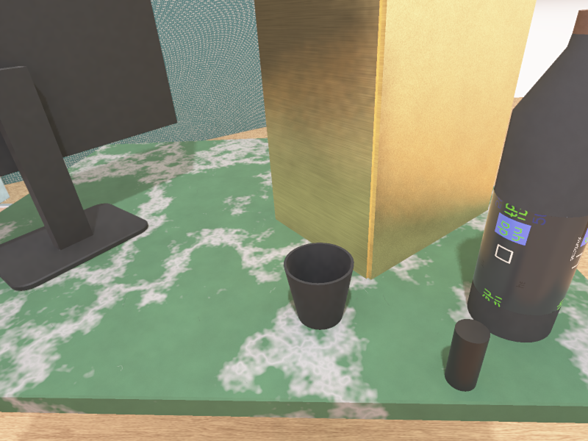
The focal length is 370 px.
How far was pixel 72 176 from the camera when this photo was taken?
910 mm

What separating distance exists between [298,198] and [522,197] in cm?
31.5

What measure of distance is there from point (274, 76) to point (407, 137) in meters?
0.209

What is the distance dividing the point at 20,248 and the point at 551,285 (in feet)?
2.448

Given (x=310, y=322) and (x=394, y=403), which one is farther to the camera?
(x=310, y=322)

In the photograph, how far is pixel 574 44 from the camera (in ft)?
0.938

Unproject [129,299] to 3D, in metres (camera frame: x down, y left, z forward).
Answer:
(0.107, 0.222, 0.493)

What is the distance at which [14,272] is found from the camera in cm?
54.7

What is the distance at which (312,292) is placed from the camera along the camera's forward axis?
38.7 centimetres

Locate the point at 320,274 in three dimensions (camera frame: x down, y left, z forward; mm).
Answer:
(68, -34, 458)

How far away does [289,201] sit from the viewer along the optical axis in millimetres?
596

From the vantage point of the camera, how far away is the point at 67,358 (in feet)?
1.353

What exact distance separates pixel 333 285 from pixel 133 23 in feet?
1.834

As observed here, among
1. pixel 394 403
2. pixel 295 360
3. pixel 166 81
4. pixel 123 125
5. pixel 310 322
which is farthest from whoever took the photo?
pixel 166 81

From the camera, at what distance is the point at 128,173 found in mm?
900

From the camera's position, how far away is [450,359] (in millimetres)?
345

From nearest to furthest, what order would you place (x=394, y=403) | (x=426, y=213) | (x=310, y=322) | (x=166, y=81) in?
(x=394, y=403) → (x=310, y=322) → (x=426, y=213) → (x=166, y=81)

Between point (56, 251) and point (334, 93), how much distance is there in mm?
501

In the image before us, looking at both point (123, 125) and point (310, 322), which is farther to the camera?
point (123, 125)

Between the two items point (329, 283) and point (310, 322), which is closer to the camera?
point (329, 283)

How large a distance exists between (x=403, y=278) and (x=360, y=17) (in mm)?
322

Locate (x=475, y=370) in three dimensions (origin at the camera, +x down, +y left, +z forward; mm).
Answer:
(137, -166, 334)

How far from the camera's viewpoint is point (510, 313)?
1.252ft
